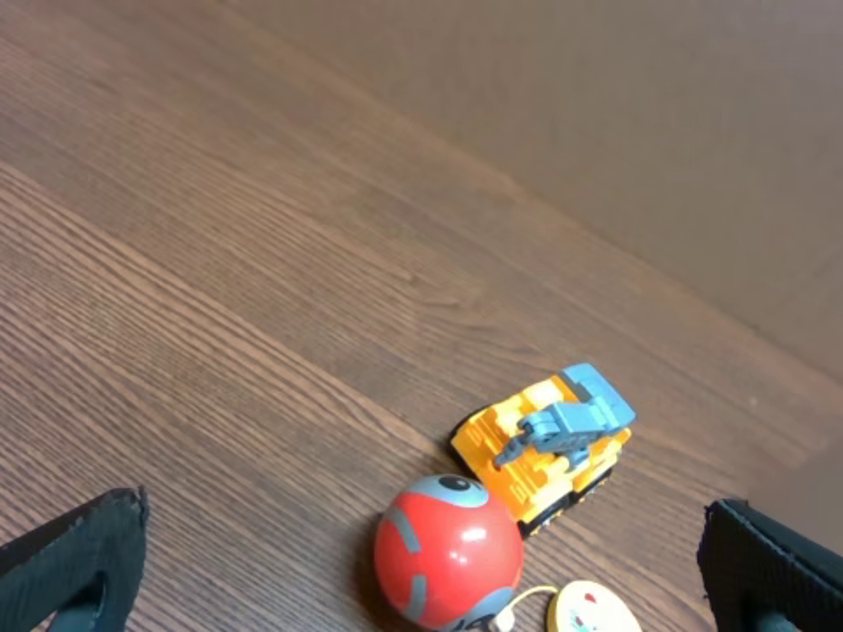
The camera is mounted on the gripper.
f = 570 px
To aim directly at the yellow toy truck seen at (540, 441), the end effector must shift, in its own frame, down.
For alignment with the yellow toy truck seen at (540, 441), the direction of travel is right.
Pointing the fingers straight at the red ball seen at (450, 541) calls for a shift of 8 millimetres to the right and 89 millimetres down.
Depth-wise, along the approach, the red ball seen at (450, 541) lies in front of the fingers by 77 millimetres.
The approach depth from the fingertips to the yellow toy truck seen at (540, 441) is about 108 millimetres.
